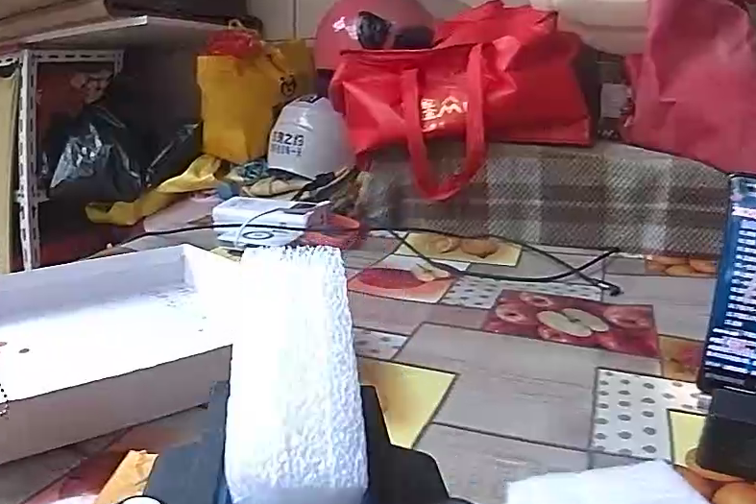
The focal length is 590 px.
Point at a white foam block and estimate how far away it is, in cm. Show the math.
Location: (293, 404)
Endpoints: (226, 440), (363, 433)
Apparent size = √((363 − 226)² + (440 − 433)²) = 137 px
Physical size ≈ 2.1 cm
Distance = focal length × physical size / apparent size = 590 × 2.1 / 137 = 9.0 cm
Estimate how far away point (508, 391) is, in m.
0.40
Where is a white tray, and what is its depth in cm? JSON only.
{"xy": [107, 344], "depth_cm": 47.6}
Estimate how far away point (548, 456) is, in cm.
31.6
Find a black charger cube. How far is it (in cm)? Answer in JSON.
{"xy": [752, 435], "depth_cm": 25.6}
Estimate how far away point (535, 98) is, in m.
0.80
